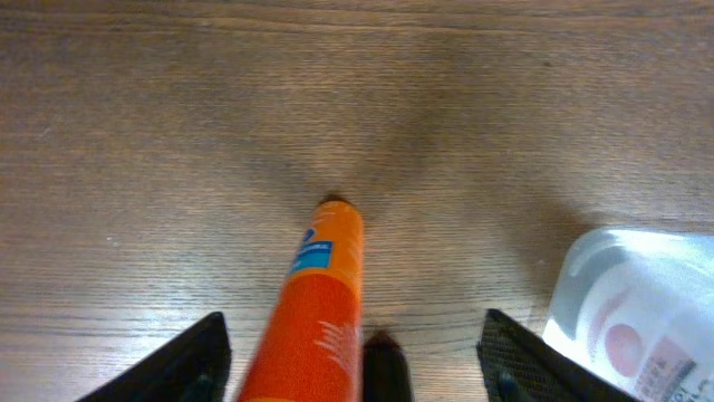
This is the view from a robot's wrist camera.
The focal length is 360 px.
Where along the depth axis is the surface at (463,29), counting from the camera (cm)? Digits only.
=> 15.6
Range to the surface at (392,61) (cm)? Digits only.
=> 16.1
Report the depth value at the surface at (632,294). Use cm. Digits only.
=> 16.3
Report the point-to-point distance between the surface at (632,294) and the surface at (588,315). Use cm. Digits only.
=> 2.6
